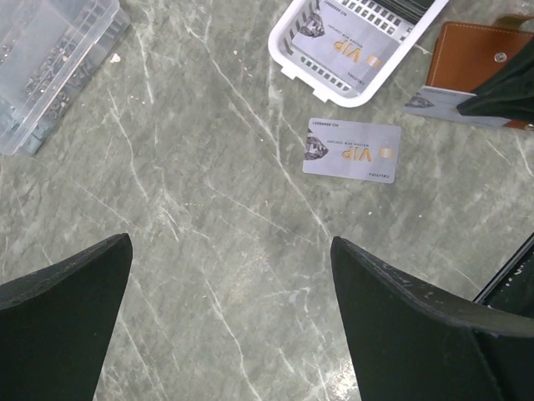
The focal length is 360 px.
If this photo were rotated 180 degrees, would the wallet end up to the left or right of the grey-white card at (x=352, y=150)?
[1] right
[2] left
[2] left

Camera's-eye view: which sideways move, right or left, would carry the gripper clear of the wallet?
[1] right
[2] left
[2] left

Scanning the photo from its right edge to its left, does the centre come after or before the grey-white card at (x=352, y=150)?
[1] before
[2] after
[2] after

